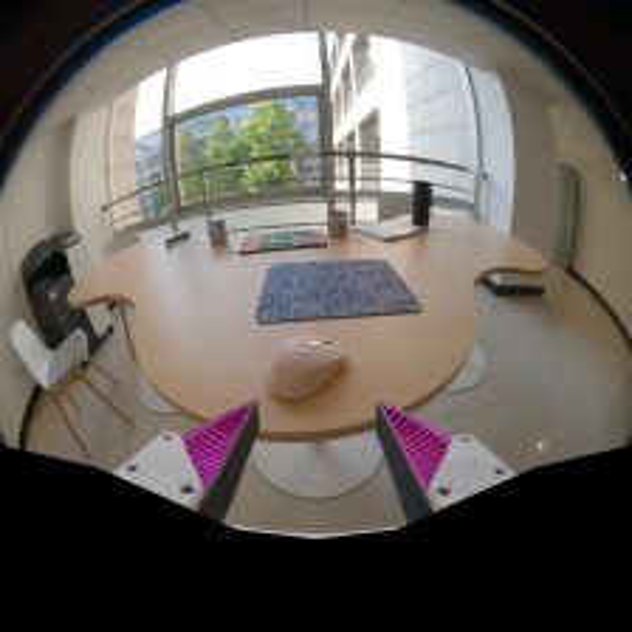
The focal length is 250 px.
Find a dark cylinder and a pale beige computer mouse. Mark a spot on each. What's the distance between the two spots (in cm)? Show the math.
Dark cylinder: at (421, 193), depth ≈ 89.5 cm
Pale beige computer mouse: at (300, 365), depth ≈ 28.3 cm
Offset across the image ≈ 74.6 cm
Depth offset = 89.5 − 28.3 = 61.2 cm
Total distance = √(offset across the image² + depth offset²) = √(74.6² + 61.2²) = 96.5 cm
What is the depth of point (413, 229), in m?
0.878
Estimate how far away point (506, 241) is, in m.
0.897
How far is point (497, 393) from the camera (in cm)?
105.6
